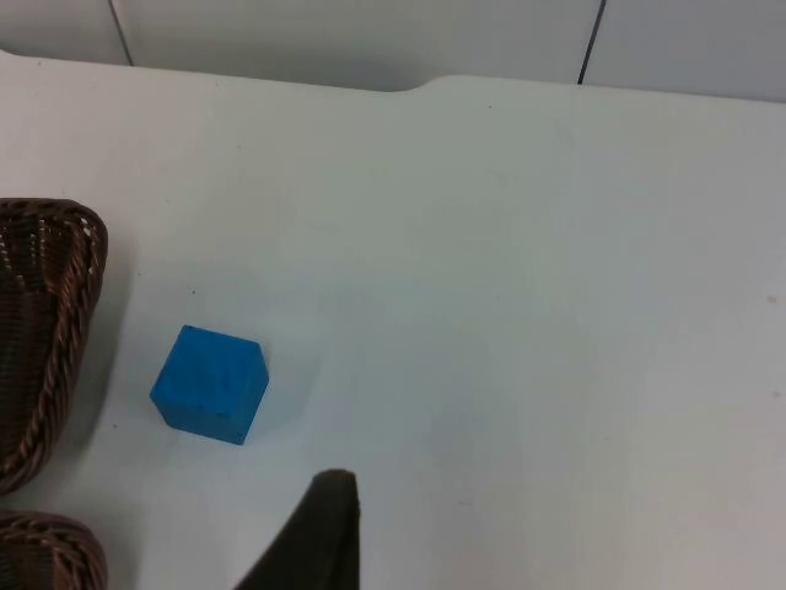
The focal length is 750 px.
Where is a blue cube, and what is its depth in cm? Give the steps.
Pixel: (211, 384)
Edges: (161, 372), (260, 396)
Size in the image = sqrt((260 - 161)^2 + (396 - 372)^2) = 102 px
True size ≈ 6.2 cm
Depth = focal length * true size / size in the image = 750 * 6.2 / 102 = 45.6 cm
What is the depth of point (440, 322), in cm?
51.4
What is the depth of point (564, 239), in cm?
55.5
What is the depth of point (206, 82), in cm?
63.2
